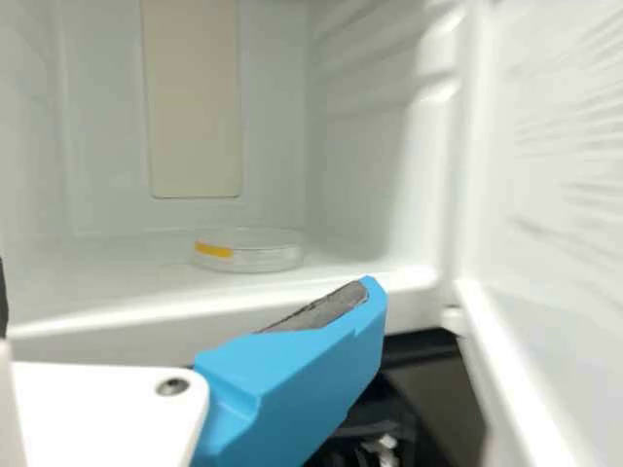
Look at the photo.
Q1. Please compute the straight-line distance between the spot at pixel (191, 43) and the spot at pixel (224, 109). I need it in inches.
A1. around 2.9 inches

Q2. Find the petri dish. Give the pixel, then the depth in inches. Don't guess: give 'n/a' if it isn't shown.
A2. (257, 256), 12.5 inches

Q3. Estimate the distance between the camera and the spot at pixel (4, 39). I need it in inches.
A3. around 13.1 inches

